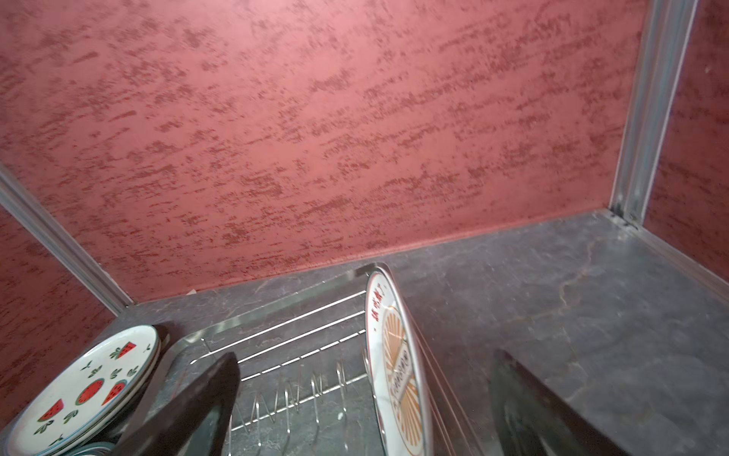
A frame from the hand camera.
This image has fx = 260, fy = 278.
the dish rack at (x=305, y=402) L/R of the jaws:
left
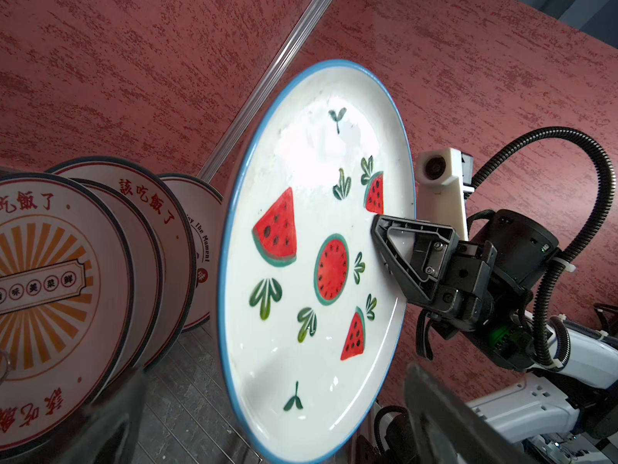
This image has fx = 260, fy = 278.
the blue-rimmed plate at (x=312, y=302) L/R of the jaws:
right
